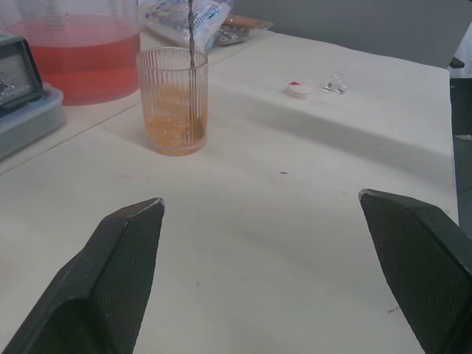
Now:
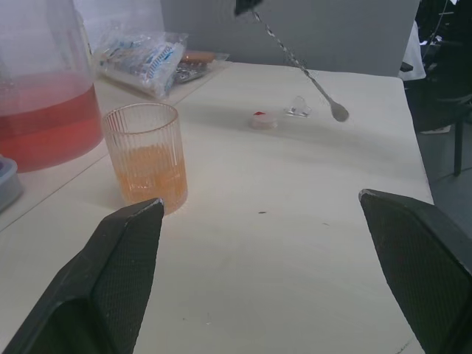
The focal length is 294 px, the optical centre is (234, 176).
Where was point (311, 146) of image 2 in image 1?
[341, 122]
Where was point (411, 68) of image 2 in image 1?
[462, 65]
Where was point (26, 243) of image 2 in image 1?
[64, 165]
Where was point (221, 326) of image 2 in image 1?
[230, 261]
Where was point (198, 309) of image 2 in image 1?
[210, 244]
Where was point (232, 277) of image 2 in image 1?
[246, 223]
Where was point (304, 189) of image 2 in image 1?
[326, 160]
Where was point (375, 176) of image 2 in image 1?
[400, 159]
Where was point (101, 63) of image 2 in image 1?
[146, 15]
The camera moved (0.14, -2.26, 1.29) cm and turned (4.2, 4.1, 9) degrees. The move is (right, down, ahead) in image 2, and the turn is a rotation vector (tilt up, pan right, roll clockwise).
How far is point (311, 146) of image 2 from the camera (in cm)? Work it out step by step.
Match in image 1: (341, 122)
Lens distortion: small
With the camera's turn undone = (341, 122) rotated by (-4.2, -4.1, -9) degrees = (309, 131)
Disparity in y = 131 - 146 = -15 px
Pixels from centre = 131 - 176 = -45 px
Depth = (focal length · move down - pixels from centre · move ahead) / disparity = (294 · (-2.26) - (-45) · 1.29) / (-15) = (-664.44 - (-58.05)) / (-15) = -606.39 / (-15) = 40.4 cm
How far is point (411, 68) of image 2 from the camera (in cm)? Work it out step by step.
Match in image 1: (462, 65)
Lens distortion: too large to triangulate
Depth by eye ≈ 118.8 cm
